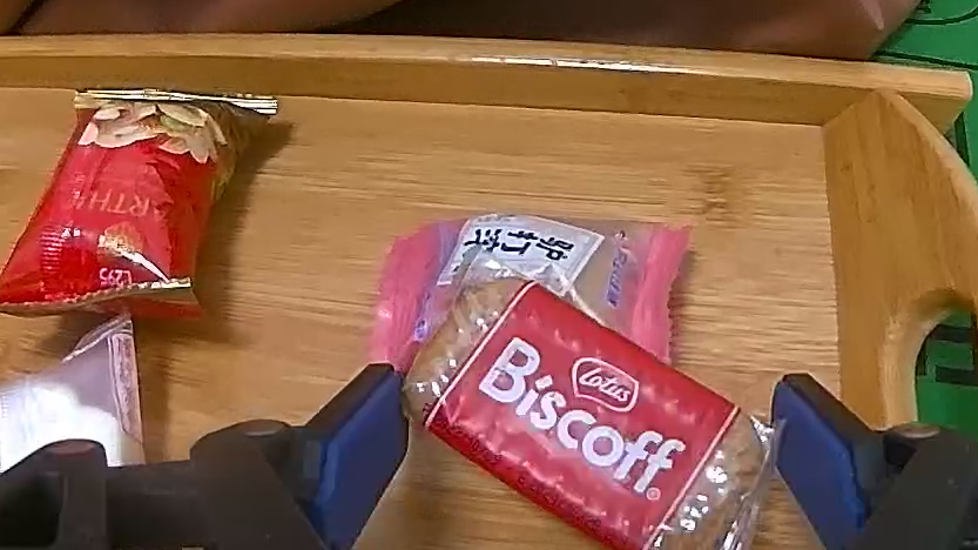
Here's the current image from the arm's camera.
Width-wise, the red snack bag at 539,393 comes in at 3.4 cm.
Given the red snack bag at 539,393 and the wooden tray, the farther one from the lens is the wooden tray.
